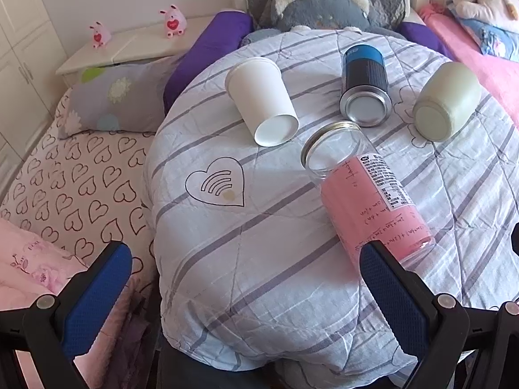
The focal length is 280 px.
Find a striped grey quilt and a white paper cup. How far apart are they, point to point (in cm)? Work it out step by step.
Striped grey quilt: pixel (261, 283), depth ≈ 21.7 cm
White paper cup: pixel (255, 88), depth ≈ 30.0 cm
Difference across the image ≈ 18.6 cm
Depth difference = 30.0 − 21.7 = 8.3 cm
Total distance = √(difference across the image² + depth difference²) = √(18.6² + 8.3²) = 20.4 cm
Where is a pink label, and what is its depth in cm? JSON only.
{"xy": [367, 205], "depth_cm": 18.5}
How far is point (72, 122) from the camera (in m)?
1.09
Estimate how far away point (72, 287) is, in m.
0.07
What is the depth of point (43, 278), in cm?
48.2
